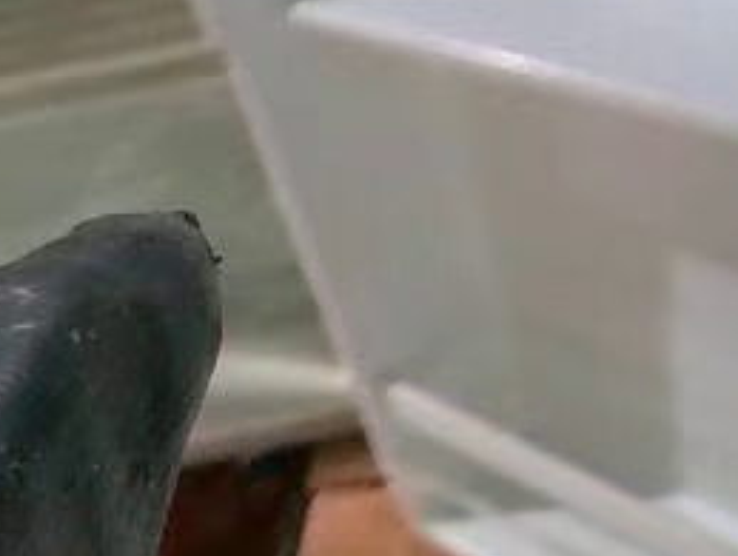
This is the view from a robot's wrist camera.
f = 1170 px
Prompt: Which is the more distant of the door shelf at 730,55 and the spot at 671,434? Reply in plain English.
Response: The spot at 671,434 is further.

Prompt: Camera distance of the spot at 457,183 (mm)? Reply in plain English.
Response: Close to 485mm.

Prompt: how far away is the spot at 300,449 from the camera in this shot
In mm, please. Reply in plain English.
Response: It's 840mm away.

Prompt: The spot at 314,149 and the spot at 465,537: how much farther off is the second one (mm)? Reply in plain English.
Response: Around 133mm, I think.

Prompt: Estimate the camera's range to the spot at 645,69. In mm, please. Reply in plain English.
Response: About 340mm.

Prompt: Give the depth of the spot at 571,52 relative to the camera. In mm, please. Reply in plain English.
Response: Roughly 361mm from the viewpoint.

